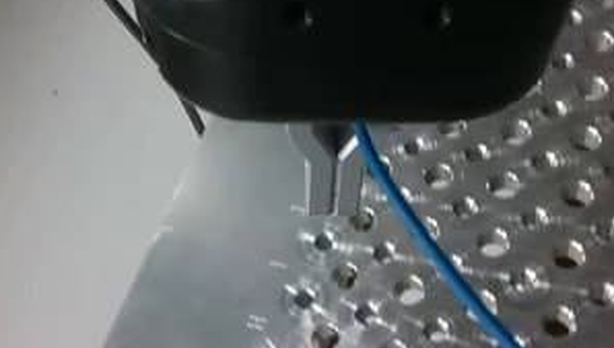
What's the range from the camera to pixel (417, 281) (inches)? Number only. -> 7.4
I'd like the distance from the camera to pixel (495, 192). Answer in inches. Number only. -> 7.7
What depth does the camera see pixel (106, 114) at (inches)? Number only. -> 49.3
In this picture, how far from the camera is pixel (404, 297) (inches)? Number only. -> 7.4
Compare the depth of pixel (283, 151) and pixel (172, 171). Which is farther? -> pixel (172, 171)
